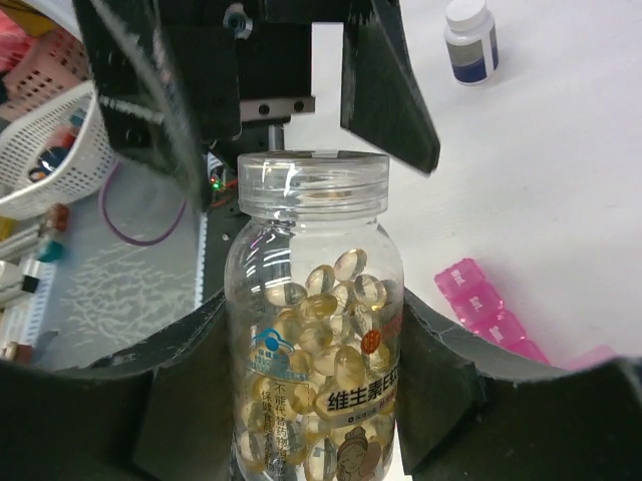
At which pixel can you see any containers, and how far away, in inches? (Use 'null' if it's out of view.)
x=492, y=313, 12.9 inches

